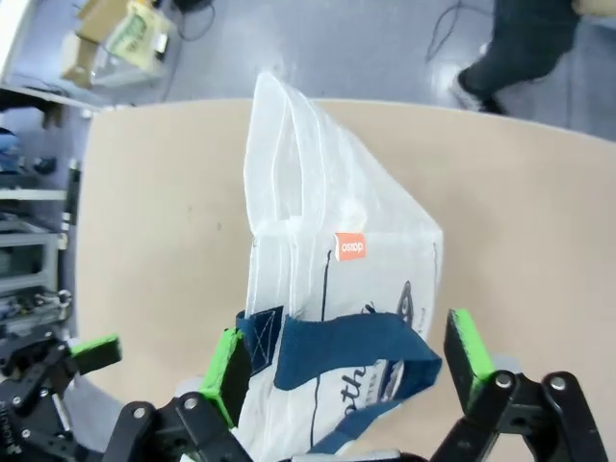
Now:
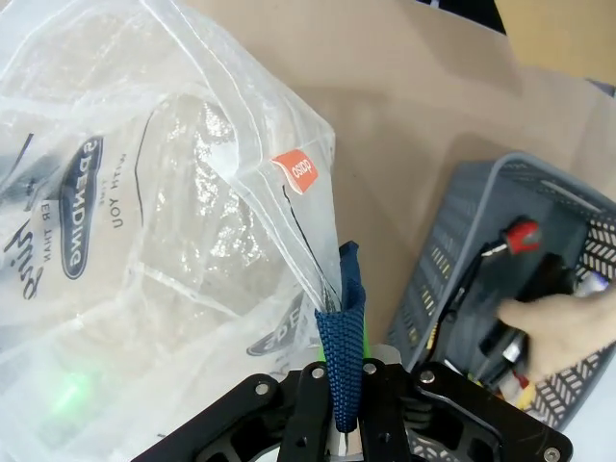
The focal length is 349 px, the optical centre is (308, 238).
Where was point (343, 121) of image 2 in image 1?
[453, 240]
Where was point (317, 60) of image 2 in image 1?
[424, 187]
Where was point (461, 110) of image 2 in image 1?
[548, 212]
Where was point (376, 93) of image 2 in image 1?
[478, 211]
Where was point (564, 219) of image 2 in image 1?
out of view
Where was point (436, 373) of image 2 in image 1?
on the gripper
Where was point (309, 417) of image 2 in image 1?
on the gripper
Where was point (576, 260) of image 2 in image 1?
out of view
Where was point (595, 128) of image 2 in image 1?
out of view
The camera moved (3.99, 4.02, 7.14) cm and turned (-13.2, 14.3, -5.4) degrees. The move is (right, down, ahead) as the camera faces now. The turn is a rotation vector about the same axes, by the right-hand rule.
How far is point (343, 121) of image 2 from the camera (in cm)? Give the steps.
In image 1: (453, 240)
Lens distortion: too large to triangulate
Depth by eye: about 35.0 cm
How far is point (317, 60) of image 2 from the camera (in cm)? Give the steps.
In image 1: (424, 187)
Lens distortion: too large to triangulate
Depth by eye: about 33.6 cm
